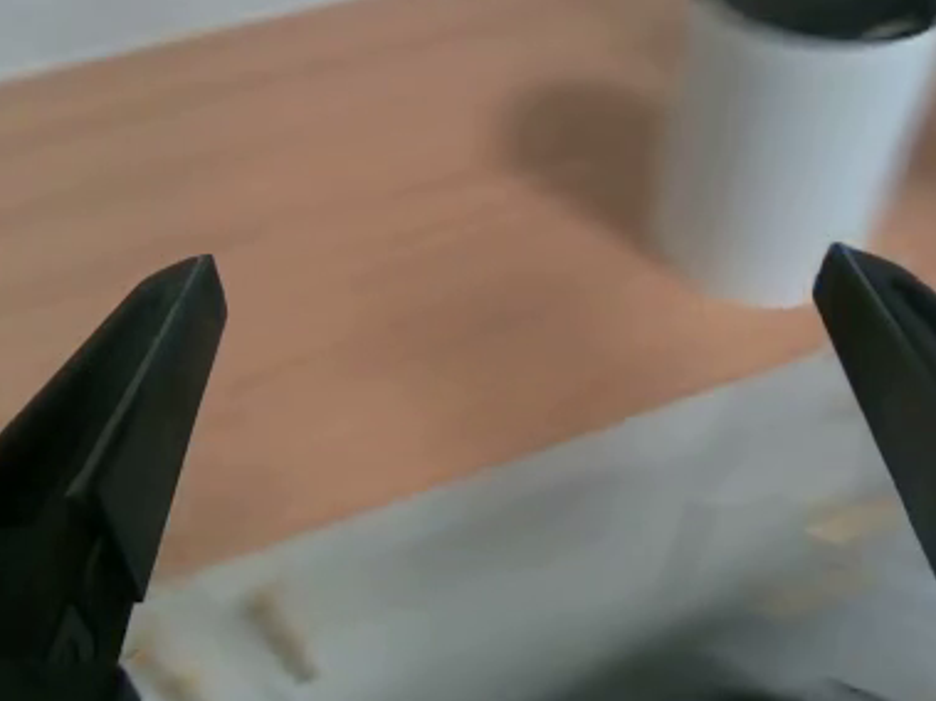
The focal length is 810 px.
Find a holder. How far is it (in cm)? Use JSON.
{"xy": [791, 107], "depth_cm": 41.8}
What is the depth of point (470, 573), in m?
0.622
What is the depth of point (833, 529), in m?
0.883
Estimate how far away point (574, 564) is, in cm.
69.8
